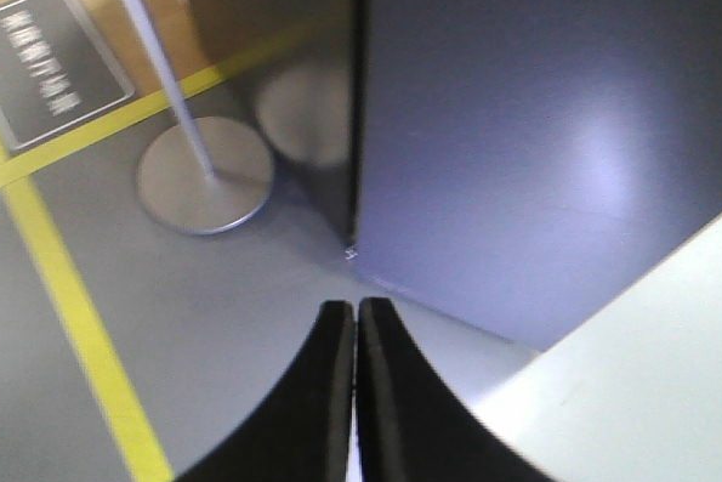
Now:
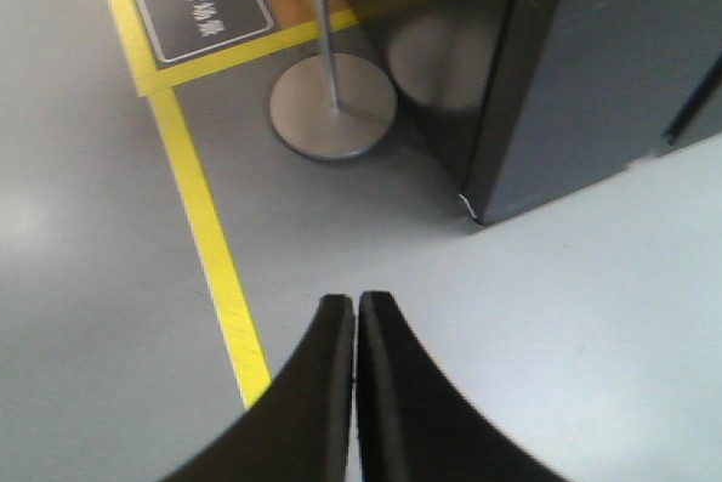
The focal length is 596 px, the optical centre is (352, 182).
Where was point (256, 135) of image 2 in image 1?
[129, 216]
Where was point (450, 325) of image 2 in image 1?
hidden
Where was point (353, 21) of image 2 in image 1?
[217, 79]
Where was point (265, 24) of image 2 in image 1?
[123, 93]
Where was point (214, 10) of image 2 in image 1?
[65, 83]
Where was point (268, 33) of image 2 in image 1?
[129, 102]
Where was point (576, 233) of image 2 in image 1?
hidden
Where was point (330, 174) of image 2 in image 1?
[214, 247]
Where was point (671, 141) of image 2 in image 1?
hidden
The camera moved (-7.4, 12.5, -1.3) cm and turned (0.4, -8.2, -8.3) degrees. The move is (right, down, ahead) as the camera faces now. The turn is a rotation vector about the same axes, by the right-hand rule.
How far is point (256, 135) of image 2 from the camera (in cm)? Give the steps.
Same point in image 1: (129, 216)
Lens distortion: small
Without the rotation = (129, 216) rotated by (-0.4, 8.2, 8.3) degrees = (219, 193)
Disparity in y = 193 - 135 = 58 px
Pixels from centre = 193 - 182 = 11 px
Depth = (focal length * move down - pixels from centre * move ahead) / disparity = (596 * 12.5 - 11 * (-1.3)) / 58 = (7450 - (-14.3)) / 58 = 7464.3 / 58 = 128.7 cm
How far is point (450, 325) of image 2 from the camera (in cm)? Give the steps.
Same point in image 1: hidden, so can't triangulate
Depth: about 107.2 cm
